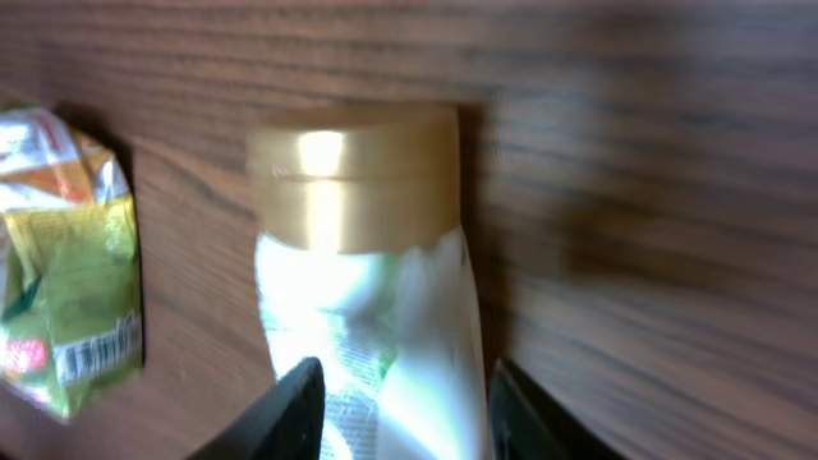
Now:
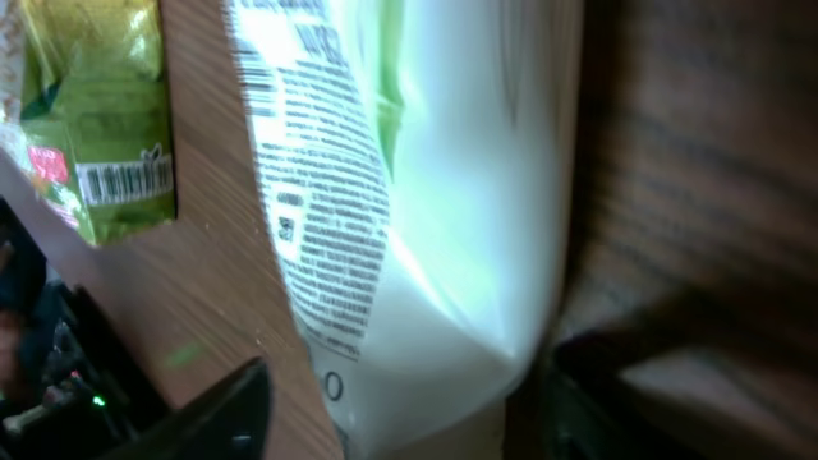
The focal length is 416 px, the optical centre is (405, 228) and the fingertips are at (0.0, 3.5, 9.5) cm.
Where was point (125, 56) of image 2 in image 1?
[102, 246]
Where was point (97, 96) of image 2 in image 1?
[77, 284]
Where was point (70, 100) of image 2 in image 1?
[51, 292]
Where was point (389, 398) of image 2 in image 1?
out of view
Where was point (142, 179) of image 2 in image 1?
[116, 344]
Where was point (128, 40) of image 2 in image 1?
[105, 233]
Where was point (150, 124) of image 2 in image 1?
[125, 297]
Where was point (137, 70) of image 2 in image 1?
[113, 255]
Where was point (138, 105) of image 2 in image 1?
[115, 283]
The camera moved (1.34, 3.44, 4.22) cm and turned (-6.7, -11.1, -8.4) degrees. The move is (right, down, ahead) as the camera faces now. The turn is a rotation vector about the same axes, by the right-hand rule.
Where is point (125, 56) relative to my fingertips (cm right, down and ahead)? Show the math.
Same point in image 1: (102, 246)
Lens distortion: small
Corrected for the turn = (102, 246) rotated by (6.7, 11.1, 8.4) degrees = (213, 164)
Disparity in y = 164 - 56 = 108 px
Pixels from centre = 164 - 228 = -64 px
Depth = (focal length * move down - pixels from centre * move ahead) / disparity = (416 * 3.44 - (-64) * 4.22) / 108 = (1431.04 - (-270.08)) / 108 = 1701.12 / 108 = 15.8 cm
Right of the camera ~ -10.8 cm
Down from the camera ~ -6.6 cm
Offset = (right, down, depth) - fingertips = (-10.8, -6.6, 15.8) - (0.0, 3.5, 9.5) = (-10.8, -10.1, 6.3) cm
Between the fingers? no
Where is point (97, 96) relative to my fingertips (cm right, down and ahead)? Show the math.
Same point in image 1: (77, 284)
Lens distortion: small
Corrected for the turn = (77, 284) rotated by (6.7, 11.1, 8.4) degrees = (191, 194)
Disparity in y = 194 - 96 = 98 px
Pixels from centre = 194 - 228 = -34 px
Depth = (focal length * move down - pixels from centre * move ahead) / disparity = (416 * 3.44 - (-34) * 4.22) / 98 = (1431.04 - (-143.48)) / 98 = 1574.52 / 98 = 16.1 cm
Right of the camera ~ -12.1 cm
Down from the camera ~ -5.1 cm
Offset = (right, down, depth) - fingertips = (-12.1, -5.1, 16.1) - (0.0, 3.5, 9.5) = (-12.1, -8.6, 6.6) cm
Between the fingers? no
